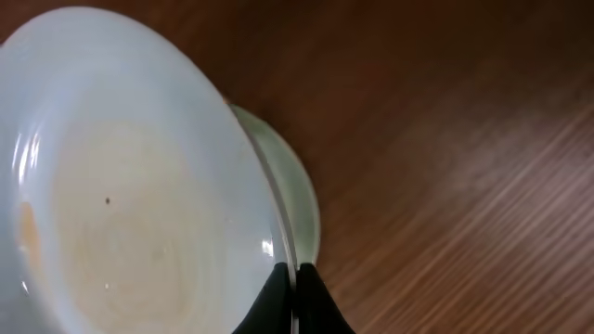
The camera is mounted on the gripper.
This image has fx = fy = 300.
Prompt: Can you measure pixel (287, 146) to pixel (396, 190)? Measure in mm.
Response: Just about 88 millimeters.

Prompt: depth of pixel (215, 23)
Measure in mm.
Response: Approximately 223 millimeters.

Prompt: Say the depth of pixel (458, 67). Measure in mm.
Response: Estimated at 217 millimeters.

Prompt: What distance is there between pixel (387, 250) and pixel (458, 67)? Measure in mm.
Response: ~145 millimeters

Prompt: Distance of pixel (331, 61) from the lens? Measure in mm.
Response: Pixel (331, 61) sits about 221 millimeters away.

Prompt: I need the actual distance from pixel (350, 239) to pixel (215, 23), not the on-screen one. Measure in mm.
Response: approx 191 millimeters

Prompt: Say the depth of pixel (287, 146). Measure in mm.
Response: Close to 220 millimeters.

